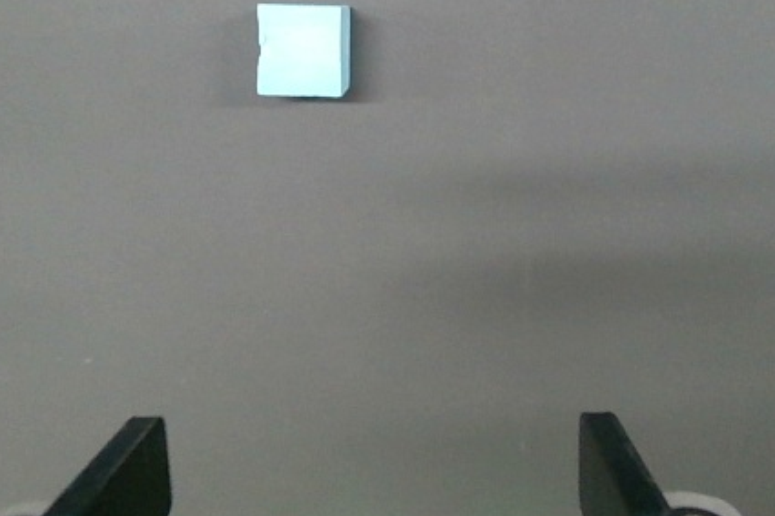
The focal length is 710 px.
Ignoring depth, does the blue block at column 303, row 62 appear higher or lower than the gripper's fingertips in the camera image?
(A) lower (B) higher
B
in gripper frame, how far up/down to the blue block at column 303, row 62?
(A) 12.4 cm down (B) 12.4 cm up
B
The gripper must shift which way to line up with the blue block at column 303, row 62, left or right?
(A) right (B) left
B
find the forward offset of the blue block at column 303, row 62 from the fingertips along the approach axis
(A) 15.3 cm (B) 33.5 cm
B
